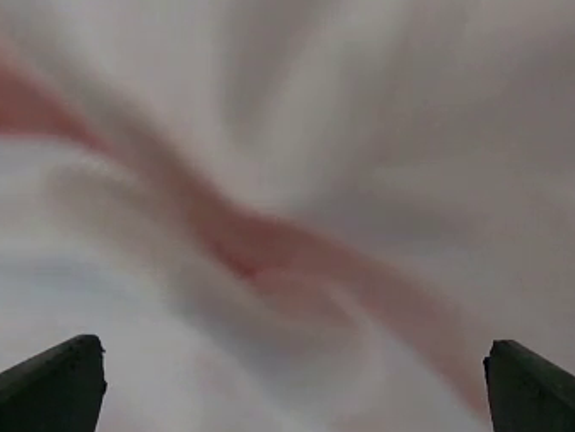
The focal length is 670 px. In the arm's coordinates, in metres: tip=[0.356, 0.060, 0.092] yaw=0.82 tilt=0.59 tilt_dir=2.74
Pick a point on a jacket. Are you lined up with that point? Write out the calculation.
Jacket: at (321, 118)
Going straight down, the gripper lands at: (355, 254)
Offset right in the picture ≈ -0.011 m
Offset up in the picture ≈ 0.044 m
Picture right, in the arm's axes = (cos(yaw), sin(yaw)) = (cos(0.82), sin(0.82)) = (0.682, 0.731)
Picture up, in the arm's axes = (-sin(yaw), cos(yaw)) = (-0.731, 0.682)
Move = offset right * picture right + offset up * picture up = -0.011 * (0.682, 0.731) + 0.044 * (-0.731, 0.682) = (-0.040, 0.022) m
Target = tip + move = (0.356, 0.060) + (-0.040, 0.022) = (0.316, 0.082) m
Length of the move = sqrt((-0.040)^2 + 0.022^2) = 0.046 m
Lined up (within 0.02 m)? 0.046 >= 0.02, so no
